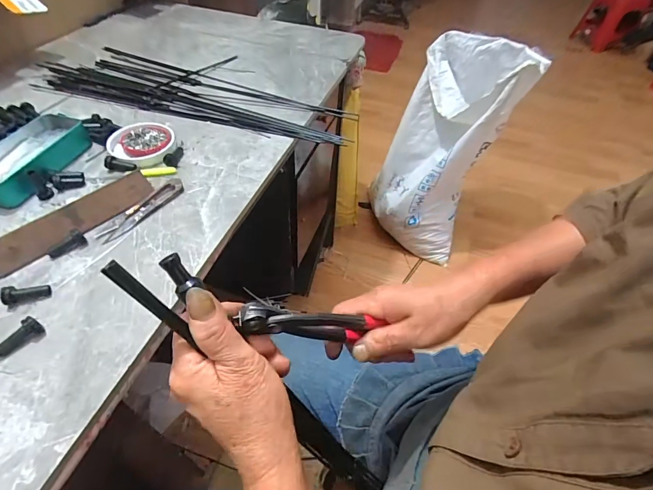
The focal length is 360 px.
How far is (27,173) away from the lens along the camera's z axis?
1.441 ft

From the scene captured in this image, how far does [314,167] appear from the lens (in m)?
1.425

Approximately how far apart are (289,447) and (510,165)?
216.6 centimetres

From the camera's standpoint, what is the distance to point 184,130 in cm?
56.8

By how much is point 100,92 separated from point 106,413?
568mm

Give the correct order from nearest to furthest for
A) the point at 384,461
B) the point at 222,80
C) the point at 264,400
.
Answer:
the point at 264,400
the point at 384,461
the point at 222,80

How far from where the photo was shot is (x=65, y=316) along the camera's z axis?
35.7 centimetres

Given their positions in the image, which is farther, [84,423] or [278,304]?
[278,304]

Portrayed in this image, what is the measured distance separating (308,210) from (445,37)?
0.834m

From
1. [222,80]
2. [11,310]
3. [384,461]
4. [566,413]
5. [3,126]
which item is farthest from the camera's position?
[222,80]

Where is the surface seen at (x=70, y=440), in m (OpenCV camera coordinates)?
(-0.202, 0.153, 0.287)

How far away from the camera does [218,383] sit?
230 millimetres

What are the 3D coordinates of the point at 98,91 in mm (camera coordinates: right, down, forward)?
(-403, -271, 644)

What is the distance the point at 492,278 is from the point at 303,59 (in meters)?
0.647

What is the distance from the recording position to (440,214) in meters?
1.361

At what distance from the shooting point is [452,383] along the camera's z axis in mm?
447

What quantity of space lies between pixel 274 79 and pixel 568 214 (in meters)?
0.555

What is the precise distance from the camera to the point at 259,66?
0.737 meters

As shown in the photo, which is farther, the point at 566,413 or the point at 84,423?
the point at 84,423

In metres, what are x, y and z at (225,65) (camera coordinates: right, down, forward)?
(-0.202, -0.357, 0.726)

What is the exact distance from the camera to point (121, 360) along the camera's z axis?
33.0 centimetres

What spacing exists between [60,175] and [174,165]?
0.140m

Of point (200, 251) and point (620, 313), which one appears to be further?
point (200, 251)
